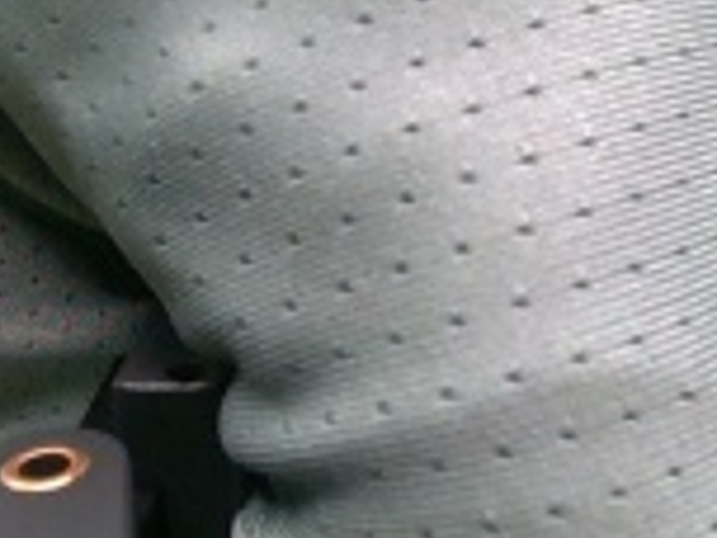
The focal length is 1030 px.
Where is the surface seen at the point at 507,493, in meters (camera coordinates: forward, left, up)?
(0.068, -0.010, -0.015)

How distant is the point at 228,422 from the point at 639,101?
0.123 ft

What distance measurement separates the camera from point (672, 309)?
2.74 inches

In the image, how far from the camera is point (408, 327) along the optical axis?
0.227ft

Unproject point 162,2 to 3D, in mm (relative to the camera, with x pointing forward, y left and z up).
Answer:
(73, 14, 19)

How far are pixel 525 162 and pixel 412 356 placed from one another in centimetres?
1.5

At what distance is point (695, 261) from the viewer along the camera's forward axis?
0.070 metres

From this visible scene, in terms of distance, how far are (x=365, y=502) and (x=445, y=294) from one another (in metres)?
0.015

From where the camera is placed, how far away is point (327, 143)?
0.070 metres

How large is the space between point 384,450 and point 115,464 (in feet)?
0.064

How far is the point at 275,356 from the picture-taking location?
0.073m

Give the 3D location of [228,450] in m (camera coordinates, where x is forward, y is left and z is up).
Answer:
(0.077, 0.010, -0.014)

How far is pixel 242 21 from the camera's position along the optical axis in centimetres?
7.1

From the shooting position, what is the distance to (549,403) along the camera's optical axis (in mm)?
68

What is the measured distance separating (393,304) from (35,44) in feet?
0.111

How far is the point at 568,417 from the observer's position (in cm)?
6.8

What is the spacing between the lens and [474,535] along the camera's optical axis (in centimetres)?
6.8
